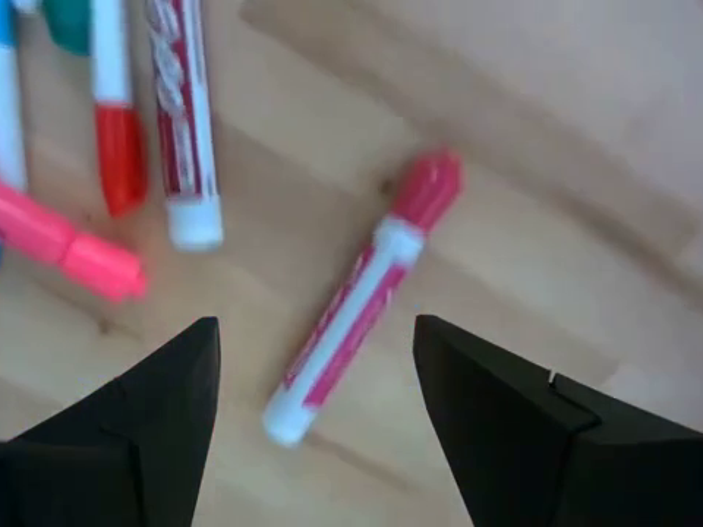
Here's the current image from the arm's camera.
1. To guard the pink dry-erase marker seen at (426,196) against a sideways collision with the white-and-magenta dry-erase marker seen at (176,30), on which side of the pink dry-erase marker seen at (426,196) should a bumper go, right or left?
Left
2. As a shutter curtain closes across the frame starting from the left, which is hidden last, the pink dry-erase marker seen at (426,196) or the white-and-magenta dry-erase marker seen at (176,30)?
The pink dry-erase marker
